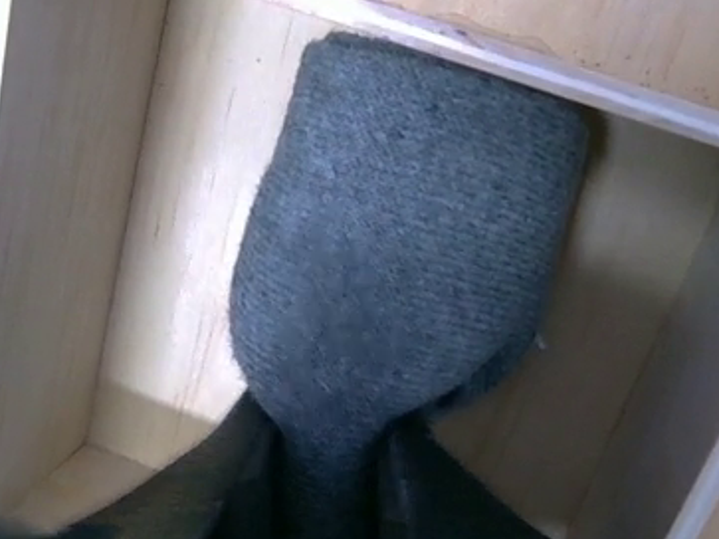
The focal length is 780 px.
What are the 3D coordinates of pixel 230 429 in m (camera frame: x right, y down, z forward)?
(-0.019, 0.023, 0.112)

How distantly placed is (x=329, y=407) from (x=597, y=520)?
0.189 ft

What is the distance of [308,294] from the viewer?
0.113 metres

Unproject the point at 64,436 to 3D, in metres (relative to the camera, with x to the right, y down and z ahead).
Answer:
(-0.062, 0.035, 0.161)

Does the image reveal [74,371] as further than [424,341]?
Yes

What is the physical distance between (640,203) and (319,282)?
0.060 meters

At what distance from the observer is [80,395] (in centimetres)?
16.2

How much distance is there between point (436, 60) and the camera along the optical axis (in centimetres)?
10.4

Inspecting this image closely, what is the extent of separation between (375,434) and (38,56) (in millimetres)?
74

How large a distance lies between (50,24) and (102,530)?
74 millimetres

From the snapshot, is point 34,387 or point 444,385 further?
point 34,387

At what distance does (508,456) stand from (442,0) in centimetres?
8.6

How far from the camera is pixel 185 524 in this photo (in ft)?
0.259

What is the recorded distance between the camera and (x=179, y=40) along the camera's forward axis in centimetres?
14.4

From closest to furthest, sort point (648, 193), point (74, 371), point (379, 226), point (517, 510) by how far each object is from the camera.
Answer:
point (517, 510), point (379, 226), point (648, 193), point (74, 371)

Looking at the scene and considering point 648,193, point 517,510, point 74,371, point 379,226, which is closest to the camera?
point 517,510

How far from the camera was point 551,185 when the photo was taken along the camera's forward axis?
0.355 feet

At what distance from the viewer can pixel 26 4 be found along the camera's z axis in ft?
0.347

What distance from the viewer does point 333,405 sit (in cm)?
11.5

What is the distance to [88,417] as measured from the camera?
0.557 feet

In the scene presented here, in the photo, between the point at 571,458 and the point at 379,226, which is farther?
the point at 571,458

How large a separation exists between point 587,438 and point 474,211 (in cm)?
6.5

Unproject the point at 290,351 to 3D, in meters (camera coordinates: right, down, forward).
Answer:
(-0.010, 0.012, 0.115)
